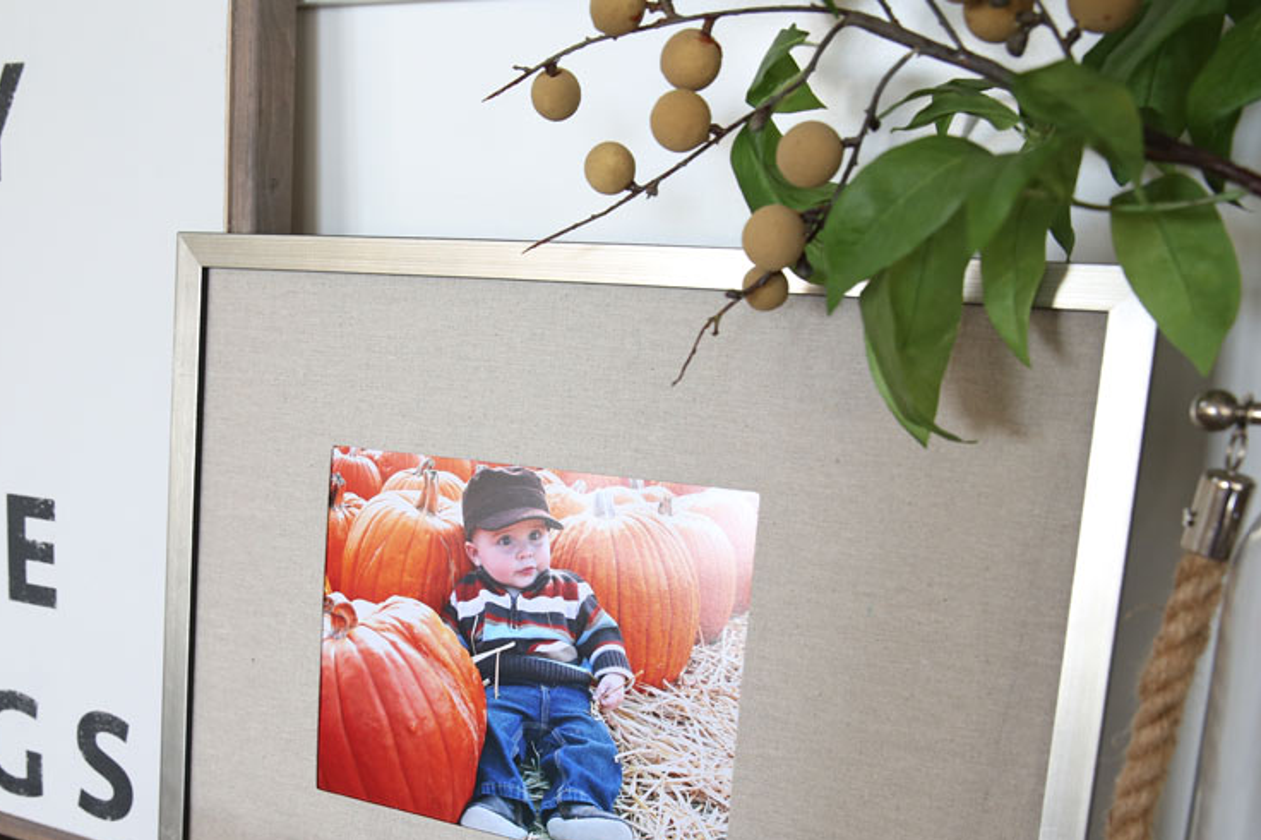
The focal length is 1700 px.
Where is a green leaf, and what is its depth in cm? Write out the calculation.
Position in the image: (915, 326)
Endpoints: (903, 427), (955, 215)
Size in pixels = √((955 - 903)² + (427 - 215)²) = 218 px
Physical size ≈ 9.0 cm
Depth = focal length × physical size / size in pixels = 1700 × 9.0 / 218 = 70.2 cm
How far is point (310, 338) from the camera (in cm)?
95.9
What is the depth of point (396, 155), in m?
1.008
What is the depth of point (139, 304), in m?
1.090
